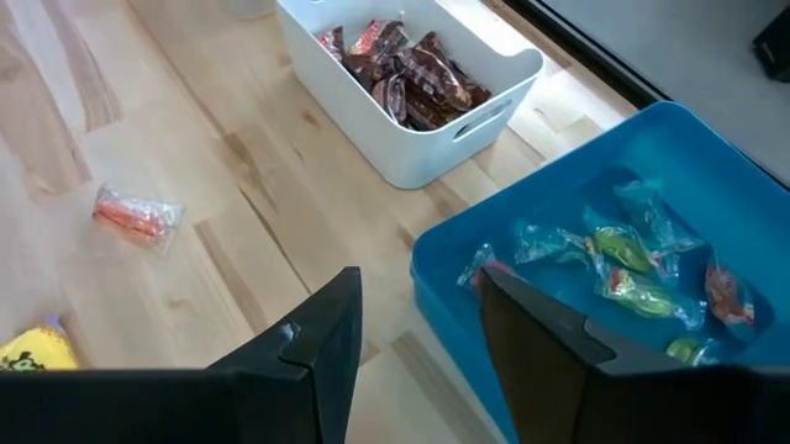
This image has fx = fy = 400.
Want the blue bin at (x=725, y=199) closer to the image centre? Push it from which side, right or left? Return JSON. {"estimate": "right"}
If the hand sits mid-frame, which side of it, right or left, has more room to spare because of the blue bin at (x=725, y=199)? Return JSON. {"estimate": "left"}
